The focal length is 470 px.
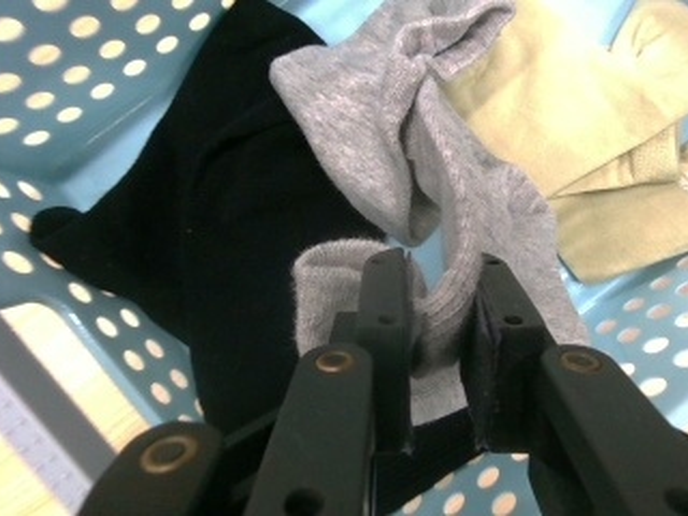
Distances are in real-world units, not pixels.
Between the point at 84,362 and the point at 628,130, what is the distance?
0.25 meters

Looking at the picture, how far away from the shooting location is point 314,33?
19.2 centimetres

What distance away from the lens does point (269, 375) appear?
0.19 metres

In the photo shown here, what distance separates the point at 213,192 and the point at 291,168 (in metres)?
0.03

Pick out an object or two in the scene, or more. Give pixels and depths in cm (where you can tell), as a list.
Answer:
- grey sock [437,162]
- black sock [198,216]: 18.7 cm

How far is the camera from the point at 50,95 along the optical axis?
0.554ft

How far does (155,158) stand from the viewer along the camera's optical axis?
0.19m

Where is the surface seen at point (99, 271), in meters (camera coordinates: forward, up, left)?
(0.173, -0.005, 0.086)

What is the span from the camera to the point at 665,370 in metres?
0.14

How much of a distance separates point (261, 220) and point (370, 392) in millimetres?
135

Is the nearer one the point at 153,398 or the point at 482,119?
the point at 153,398

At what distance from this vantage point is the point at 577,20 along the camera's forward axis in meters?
0.20

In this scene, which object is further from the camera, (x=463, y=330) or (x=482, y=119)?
(x=482, y=119)

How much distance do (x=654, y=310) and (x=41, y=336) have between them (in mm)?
252

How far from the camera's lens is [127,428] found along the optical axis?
211 millimetres

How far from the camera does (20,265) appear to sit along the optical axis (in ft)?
0.51

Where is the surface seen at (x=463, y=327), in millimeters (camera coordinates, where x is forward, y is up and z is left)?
(93, -14, -24)

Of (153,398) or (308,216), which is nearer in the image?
(153,398)
